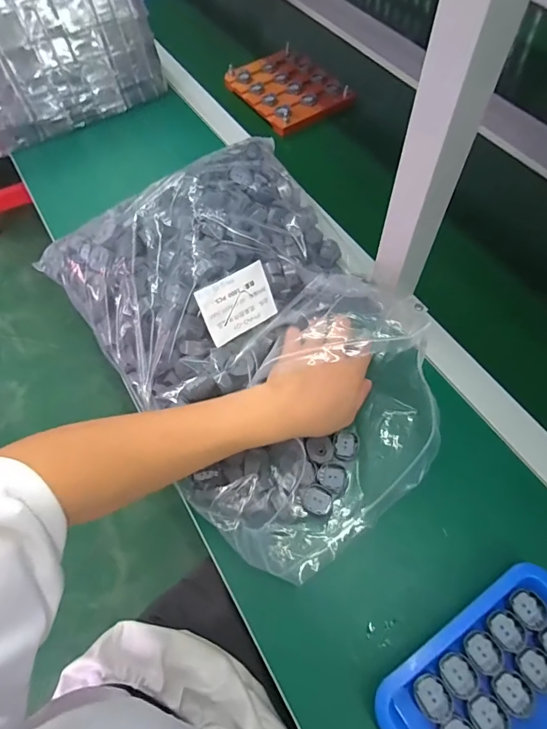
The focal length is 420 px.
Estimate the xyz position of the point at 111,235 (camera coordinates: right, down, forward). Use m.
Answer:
(-0.168, -0.133, 0.434)

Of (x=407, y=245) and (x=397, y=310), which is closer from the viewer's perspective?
(x=407, y=245)

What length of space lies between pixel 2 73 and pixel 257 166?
409 mm

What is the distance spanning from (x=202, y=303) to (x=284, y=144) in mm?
413

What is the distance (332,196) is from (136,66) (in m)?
0.367

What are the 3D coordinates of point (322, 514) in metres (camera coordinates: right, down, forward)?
(0.045, 0.137, 0.383)

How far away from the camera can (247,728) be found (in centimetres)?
39.9

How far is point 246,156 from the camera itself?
49.3 cm

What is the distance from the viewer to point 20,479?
11.09 inches

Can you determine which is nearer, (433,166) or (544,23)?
(433,166)

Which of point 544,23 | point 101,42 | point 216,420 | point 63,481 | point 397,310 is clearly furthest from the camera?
point 544,23

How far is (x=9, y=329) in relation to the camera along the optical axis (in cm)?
130.8

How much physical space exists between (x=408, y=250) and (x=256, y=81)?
49.5 cm

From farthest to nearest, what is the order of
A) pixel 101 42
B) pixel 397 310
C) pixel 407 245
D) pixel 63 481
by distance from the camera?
pixel 101 42 > pixel 397 310 > pixel 407 245 > pixel 63 481

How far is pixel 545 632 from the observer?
32.7 cm

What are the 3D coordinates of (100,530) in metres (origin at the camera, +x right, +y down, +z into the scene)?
(-0.412, 0.395, 0.994)

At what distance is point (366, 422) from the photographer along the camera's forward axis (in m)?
0.422

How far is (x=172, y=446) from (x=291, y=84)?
0.649 metres

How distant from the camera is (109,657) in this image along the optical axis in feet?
1.378

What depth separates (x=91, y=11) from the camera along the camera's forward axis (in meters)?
0.584

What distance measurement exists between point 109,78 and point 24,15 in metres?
0.123

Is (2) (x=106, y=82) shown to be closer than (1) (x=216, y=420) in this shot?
No

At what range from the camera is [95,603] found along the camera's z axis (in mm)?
935
